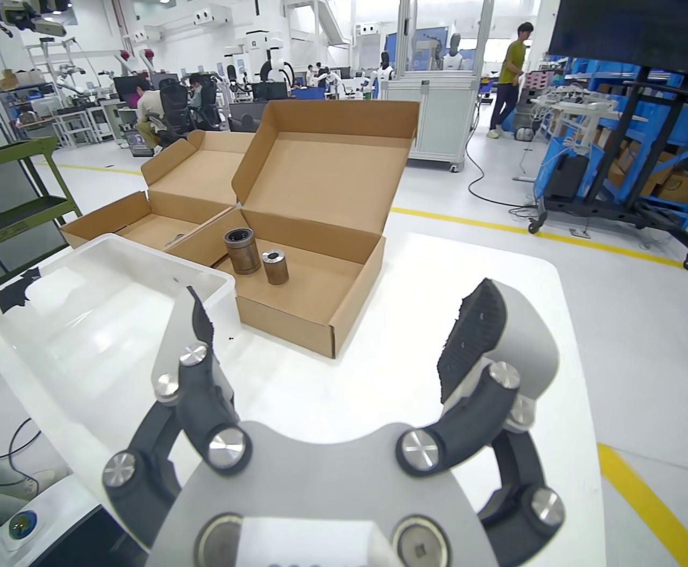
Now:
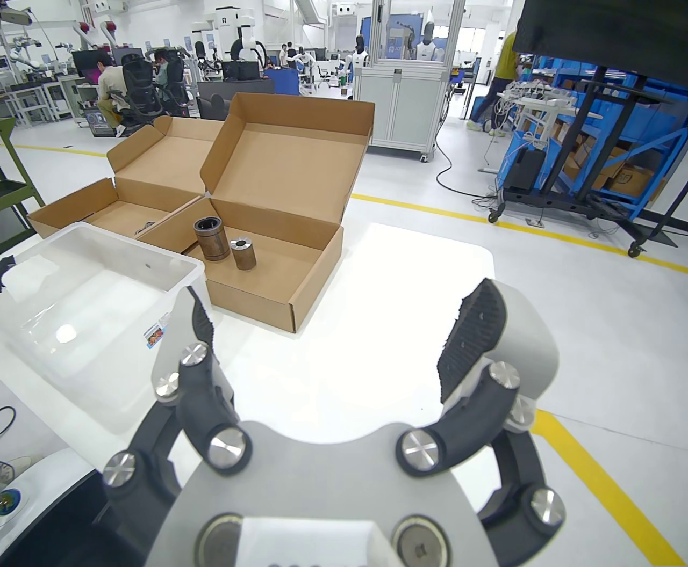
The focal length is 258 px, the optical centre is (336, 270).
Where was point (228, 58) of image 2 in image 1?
[257, 79]
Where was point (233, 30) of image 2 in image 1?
[262, 52]
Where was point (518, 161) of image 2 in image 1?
[558, 168]
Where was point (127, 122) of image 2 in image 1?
[163, 142]
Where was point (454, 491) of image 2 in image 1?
on the gripper
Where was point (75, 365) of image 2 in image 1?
[94, 388]
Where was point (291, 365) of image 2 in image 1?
[331, 399]
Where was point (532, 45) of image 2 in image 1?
[567, 49]
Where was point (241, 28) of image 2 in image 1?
[269, 50]
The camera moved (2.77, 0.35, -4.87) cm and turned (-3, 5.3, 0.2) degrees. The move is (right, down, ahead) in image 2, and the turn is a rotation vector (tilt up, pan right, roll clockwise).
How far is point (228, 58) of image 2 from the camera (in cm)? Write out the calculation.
In image 1: (257, 79)
Lens distortion: too large to triangulate
Estimated depth ≈ 287.5 cm
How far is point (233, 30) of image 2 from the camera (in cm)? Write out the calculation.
In image 1: (262, 52)
Lens distortion: too large to triangulate
Estimated depth ≈ 251.8 cm
